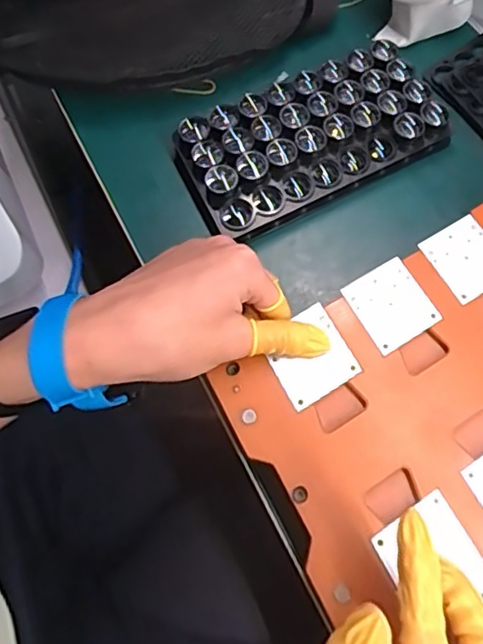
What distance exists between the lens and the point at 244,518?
0.500m

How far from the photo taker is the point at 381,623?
23.1 centimetres

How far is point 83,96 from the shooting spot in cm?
43.2

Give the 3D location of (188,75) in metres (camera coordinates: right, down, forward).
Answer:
(-0.042, -0.192, 0.429)

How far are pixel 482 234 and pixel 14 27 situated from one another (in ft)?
1.333

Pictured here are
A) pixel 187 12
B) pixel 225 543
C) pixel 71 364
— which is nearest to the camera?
pixel 71 364

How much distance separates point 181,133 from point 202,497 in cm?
28.7

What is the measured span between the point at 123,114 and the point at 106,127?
17mm

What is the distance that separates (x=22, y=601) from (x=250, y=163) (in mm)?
353

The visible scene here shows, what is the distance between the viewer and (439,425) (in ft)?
1.121

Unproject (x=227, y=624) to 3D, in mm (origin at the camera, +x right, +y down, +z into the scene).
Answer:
(-5, 203, 476)

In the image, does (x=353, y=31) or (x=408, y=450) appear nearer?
(x=408, y=450)

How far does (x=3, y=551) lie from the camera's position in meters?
0.503

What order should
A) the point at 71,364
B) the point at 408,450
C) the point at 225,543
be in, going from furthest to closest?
the point at 225,543 > the point at 408,450 > the point at 71,364

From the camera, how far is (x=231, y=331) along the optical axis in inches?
12.90

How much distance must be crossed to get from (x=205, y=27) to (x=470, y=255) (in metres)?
0.271

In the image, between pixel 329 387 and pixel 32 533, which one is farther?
pixel 32 533

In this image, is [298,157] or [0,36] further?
[0,36]

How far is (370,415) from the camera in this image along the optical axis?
13.62 inches

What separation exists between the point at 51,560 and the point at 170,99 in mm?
358

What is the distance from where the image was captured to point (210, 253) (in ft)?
1.077

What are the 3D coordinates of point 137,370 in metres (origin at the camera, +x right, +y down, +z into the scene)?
(-0.051, 0.021, 0.314)

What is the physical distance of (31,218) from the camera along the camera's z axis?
0.623m
